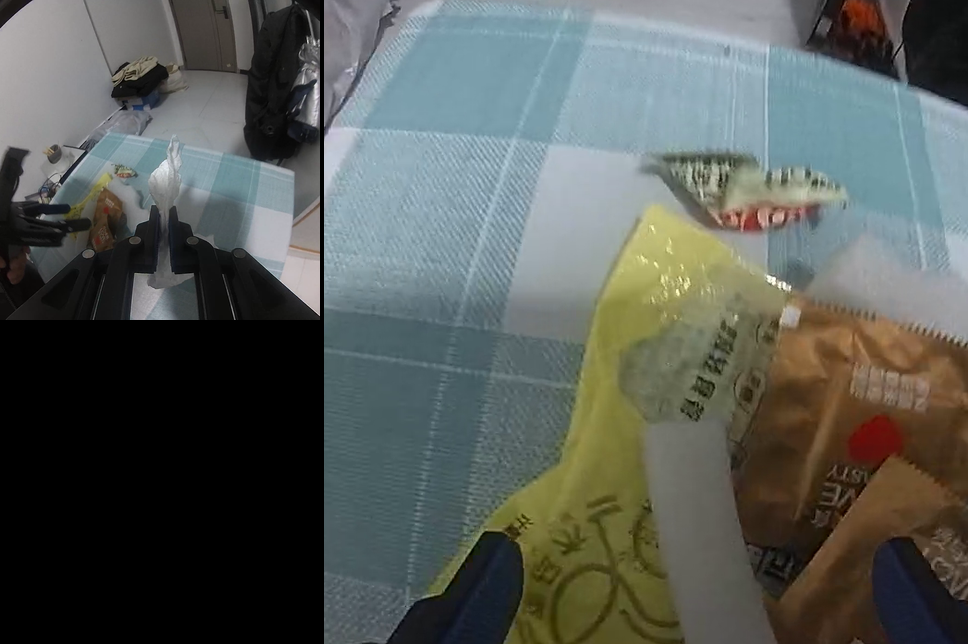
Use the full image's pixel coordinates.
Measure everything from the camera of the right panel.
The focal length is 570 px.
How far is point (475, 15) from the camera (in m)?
0.18
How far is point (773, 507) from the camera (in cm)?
13.1
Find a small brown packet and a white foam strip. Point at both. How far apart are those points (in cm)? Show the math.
Small brown packet: at (842, 589), depth ≈ 12.4 cm
White foam strip: at (743, 603), depth ≈ 12.6 cm
Offset in the image plane ≈ 2.3 cm
Depth offset = 12.6 − 12.4 = 0.2 cm
Distance = √(offset in the image plane² + depth offset²) = √(2.3² + 0.2²) = 2.3 cm
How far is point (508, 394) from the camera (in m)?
0.14
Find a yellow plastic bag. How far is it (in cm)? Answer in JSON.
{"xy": [603, 509], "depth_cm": 12.8}
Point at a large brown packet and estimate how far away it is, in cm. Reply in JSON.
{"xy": [878, 409], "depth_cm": 12.8}
